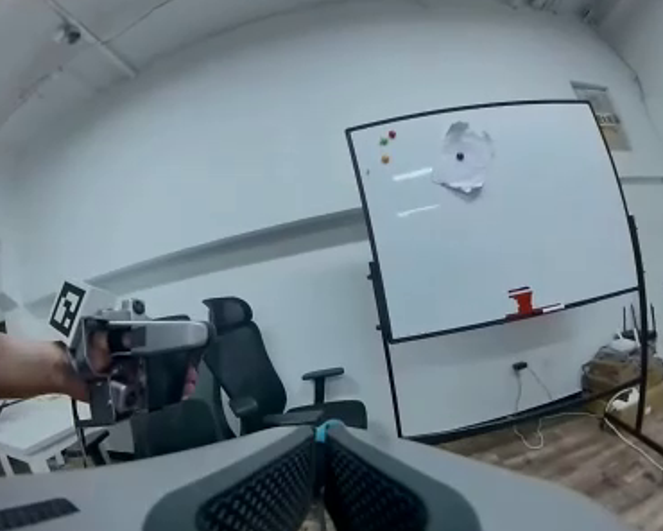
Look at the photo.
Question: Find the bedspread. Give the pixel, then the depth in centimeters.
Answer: not in the image

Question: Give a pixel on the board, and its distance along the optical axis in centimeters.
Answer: column 506, row 217, 96cm

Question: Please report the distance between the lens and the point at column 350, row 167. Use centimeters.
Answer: 147

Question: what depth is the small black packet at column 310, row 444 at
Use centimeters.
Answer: not in view

